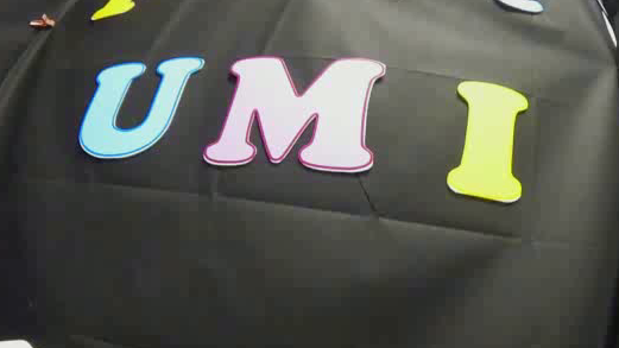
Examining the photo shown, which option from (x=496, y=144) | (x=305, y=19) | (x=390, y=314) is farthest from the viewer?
(x=305, y=19)

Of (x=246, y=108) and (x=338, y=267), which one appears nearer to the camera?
(x=338, y=267)

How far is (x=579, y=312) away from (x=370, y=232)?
46.7 centimetres

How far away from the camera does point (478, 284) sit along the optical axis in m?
0.642

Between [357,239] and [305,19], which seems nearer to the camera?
[357,239]

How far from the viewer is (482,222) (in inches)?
27.07

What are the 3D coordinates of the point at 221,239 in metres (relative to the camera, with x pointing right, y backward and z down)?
(-0.176, -0.749, 0.137)

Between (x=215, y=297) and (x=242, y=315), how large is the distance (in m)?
0.068

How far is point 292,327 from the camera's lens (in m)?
0.661

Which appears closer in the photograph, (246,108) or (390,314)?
(390,314)

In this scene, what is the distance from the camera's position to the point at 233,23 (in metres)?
0.998

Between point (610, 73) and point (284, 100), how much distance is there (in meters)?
0.799

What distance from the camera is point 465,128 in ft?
2.522

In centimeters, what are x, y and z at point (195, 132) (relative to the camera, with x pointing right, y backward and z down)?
(-26.1, -86.1, -11.7)

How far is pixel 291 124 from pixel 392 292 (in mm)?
446

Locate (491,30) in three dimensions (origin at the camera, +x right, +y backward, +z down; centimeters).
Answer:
(42.3, -87.4, -45.6)

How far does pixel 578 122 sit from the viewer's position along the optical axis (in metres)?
0.727

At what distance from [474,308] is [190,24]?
111.5cm

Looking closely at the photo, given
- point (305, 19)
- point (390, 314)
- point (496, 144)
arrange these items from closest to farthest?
point (390, 314), point (496, 144), point (305, 19)

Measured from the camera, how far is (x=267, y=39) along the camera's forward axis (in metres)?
0.947

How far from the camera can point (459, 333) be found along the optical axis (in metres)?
0.610

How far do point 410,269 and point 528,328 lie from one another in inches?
10.62

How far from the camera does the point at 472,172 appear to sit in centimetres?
73.0
